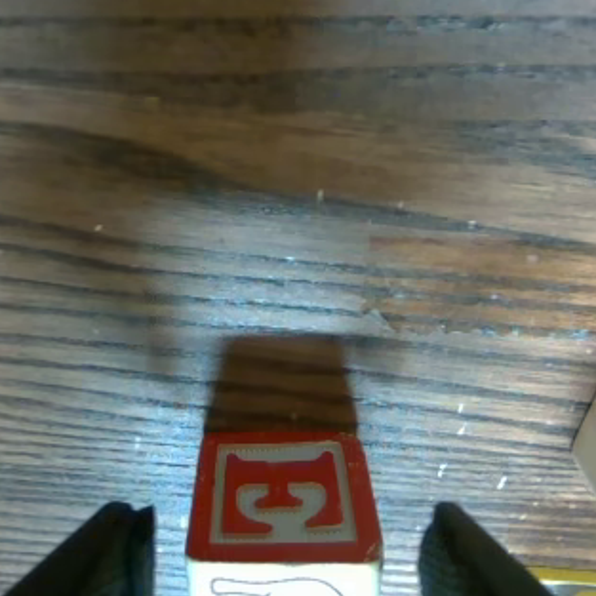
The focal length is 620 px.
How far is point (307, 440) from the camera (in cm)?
11.3
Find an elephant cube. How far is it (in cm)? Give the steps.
Position in the image: (284, 526)
Edge pixels: (187, 546), (381, 546)
Size in the image = 381 - 187 = 194 px
True size: about 2.9 cm
Depth = focal length * true size / size in the image = 620 * 2.9 / 194 = 9.3 cm
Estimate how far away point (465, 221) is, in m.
0.096
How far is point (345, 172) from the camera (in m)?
0.092
